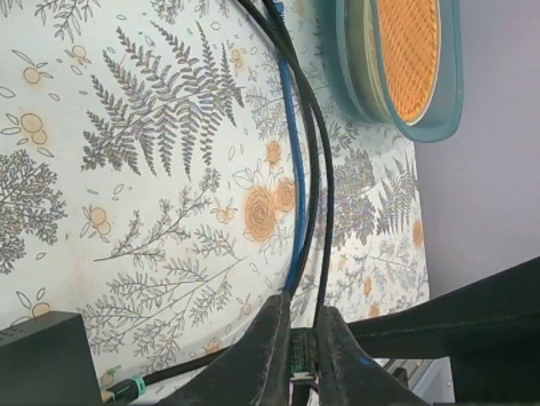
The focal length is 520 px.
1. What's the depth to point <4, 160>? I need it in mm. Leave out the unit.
265
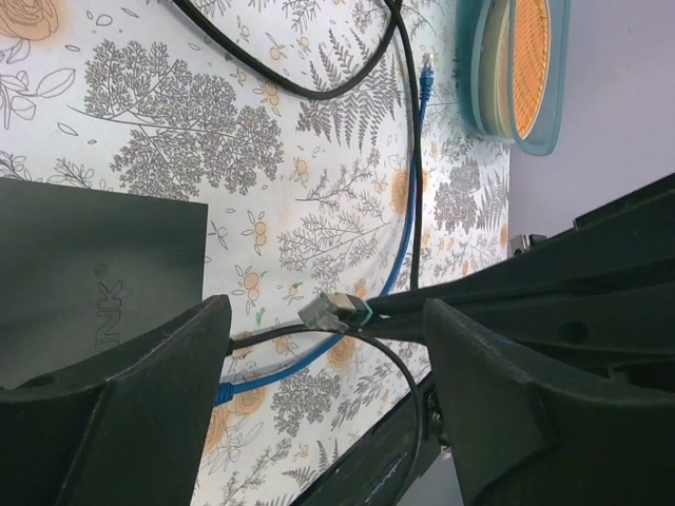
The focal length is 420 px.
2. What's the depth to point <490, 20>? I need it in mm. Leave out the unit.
471
